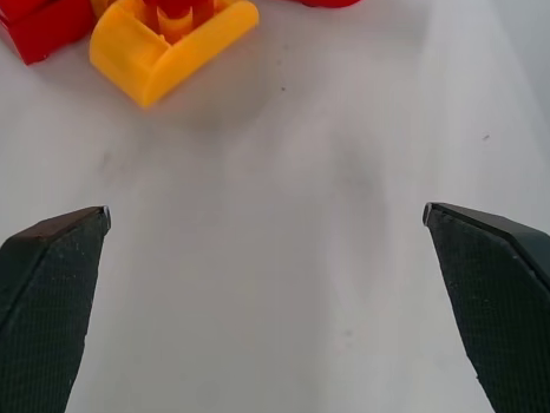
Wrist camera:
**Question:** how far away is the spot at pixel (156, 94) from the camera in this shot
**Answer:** Its depth is about 0.151 meters.

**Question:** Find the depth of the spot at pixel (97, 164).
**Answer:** 0.148 meters from the camera.

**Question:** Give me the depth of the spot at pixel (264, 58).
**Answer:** 0.171 meters from the camera.

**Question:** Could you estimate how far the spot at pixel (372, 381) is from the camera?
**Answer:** About 0.132 meters from the camera.

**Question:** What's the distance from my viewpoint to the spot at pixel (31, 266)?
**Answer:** About 0.067 meters from the camera.

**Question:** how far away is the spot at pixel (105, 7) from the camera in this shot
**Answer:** 0.159 meters or so.

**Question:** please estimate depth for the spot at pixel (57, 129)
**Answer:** Close to 0.154 meters.

